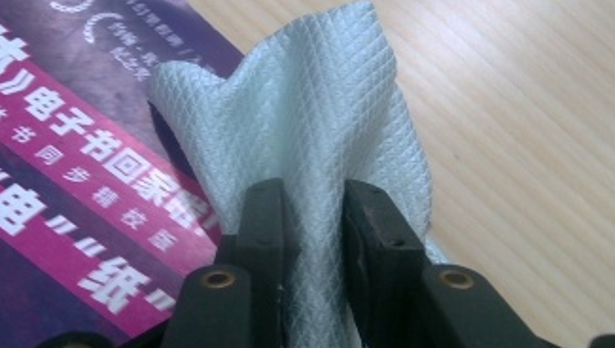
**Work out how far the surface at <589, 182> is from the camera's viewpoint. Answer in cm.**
17.0 cm

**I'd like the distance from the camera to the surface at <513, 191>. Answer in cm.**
15.7 cm

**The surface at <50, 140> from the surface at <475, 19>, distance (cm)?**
17.8 cm

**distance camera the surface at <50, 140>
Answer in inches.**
4.3 in

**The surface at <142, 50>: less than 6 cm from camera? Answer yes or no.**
No

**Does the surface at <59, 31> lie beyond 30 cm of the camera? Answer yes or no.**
No

